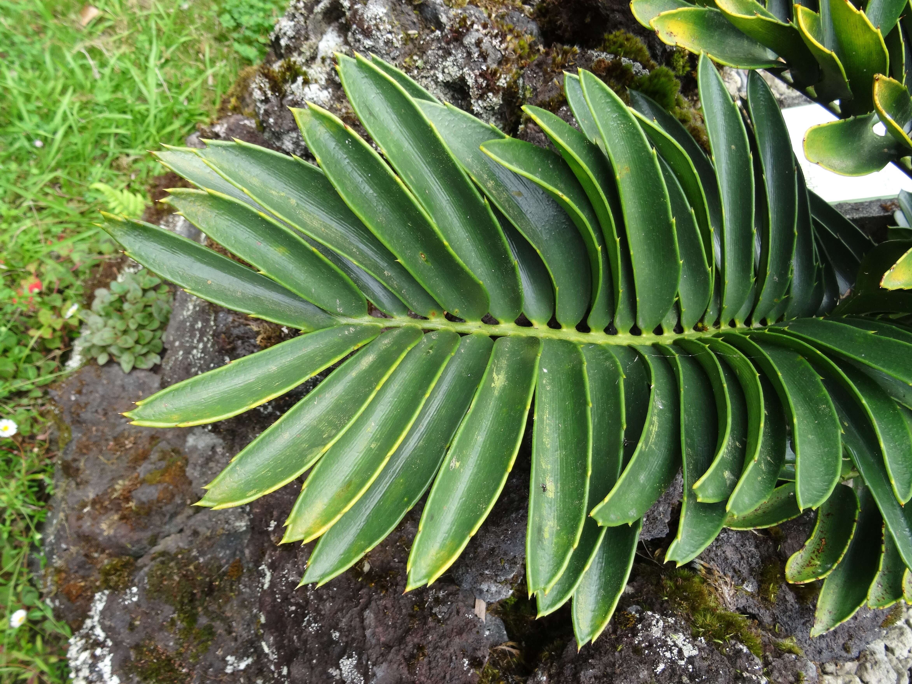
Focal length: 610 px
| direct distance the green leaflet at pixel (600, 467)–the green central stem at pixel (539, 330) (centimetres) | 8 |
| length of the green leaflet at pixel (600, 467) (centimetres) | 13 |
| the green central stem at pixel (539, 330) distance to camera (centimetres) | 32 |
